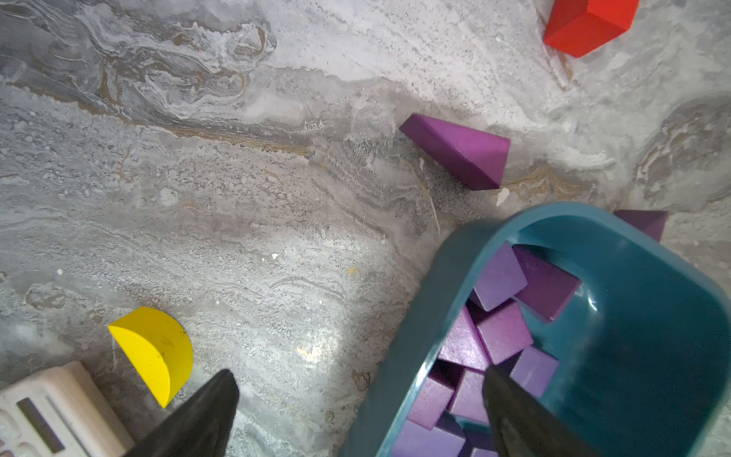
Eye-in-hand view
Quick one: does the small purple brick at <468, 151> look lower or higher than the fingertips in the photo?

Higher

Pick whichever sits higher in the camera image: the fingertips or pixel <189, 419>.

The fingertips

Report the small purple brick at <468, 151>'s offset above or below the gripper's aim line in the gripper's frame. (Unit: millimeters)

62 mm up

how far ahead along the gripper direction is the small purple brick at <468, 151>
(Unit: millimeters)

Approximately 80 mm

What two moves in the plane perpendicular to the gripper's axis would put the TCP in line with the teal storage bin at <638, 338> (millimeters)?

181 mm right, then 44 mm down

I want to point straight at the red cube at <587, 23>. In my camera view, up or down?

Up

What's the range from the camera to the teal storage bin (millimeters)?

Approximately 166 mm

